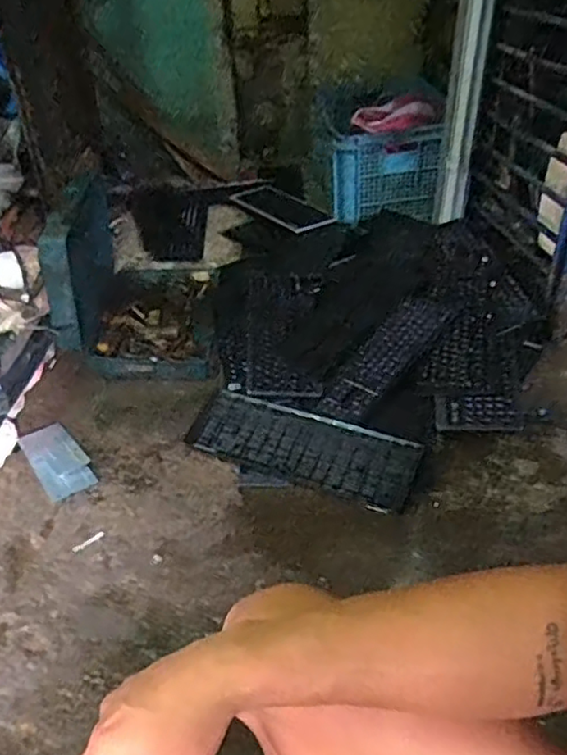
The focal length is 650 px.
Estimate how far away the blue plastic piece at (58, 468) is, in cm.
131.6
